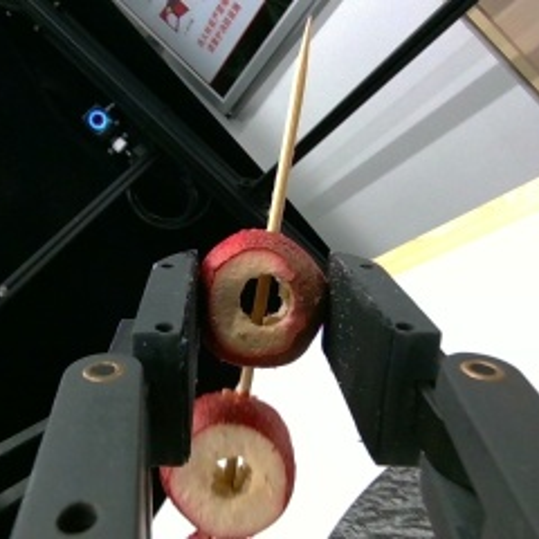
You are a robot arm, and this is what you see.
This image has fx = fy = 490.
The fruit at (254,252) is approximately 2.6 cm in width.
